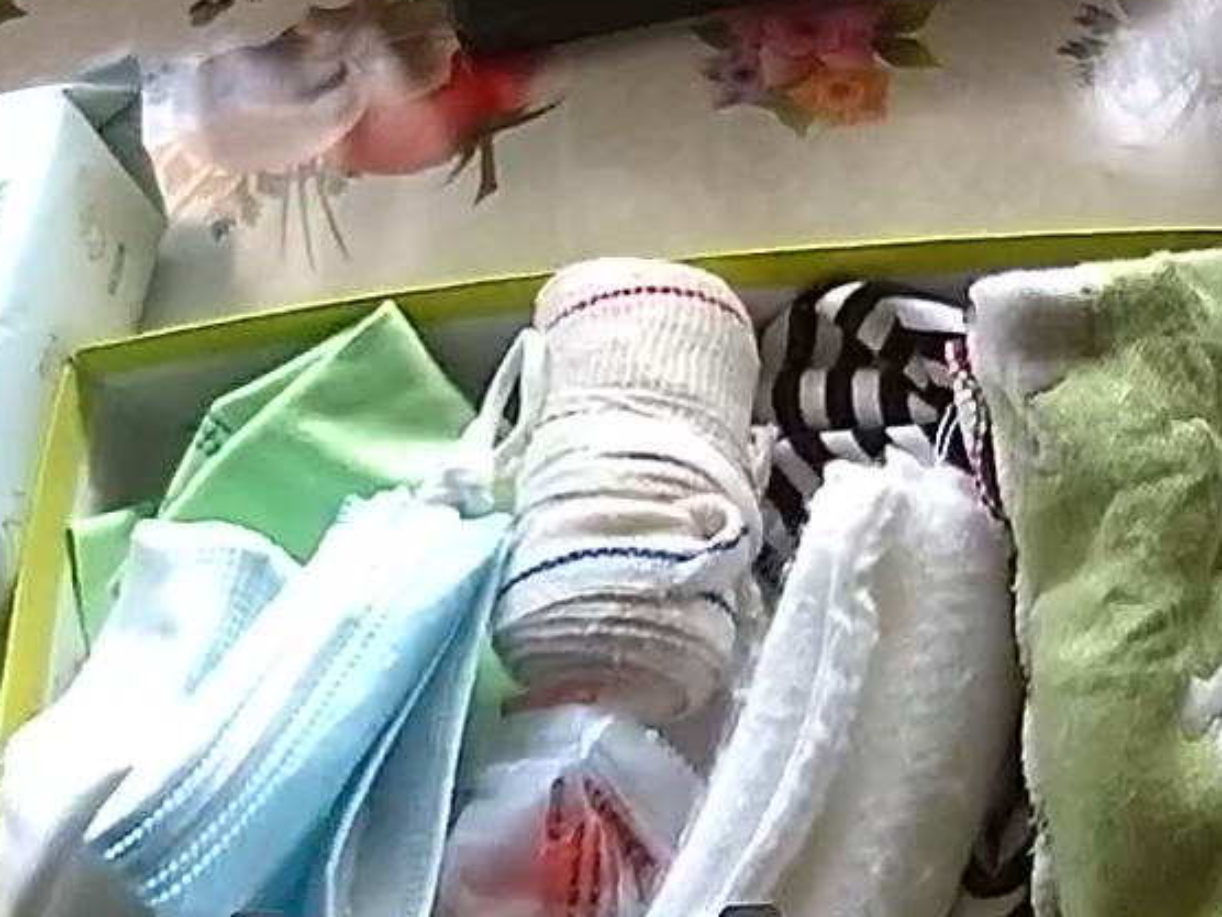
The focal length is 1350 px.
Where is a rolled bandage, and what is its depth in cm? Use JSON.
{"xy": [636, 471], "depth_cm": 21.2}
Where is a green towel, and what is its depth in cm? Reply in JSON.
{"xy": [1196, 645], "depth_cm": 16.1}
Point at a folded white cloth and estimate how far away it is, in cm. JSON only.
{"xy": [827, 733], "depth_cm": 19.0}
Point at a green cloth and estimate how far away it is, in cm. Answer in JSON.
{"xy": [321, 423], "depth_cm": 25.2}
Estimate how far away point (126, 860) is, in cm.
17.8
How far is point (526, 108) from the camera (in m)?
0.31
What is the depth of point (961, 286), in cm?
23.7
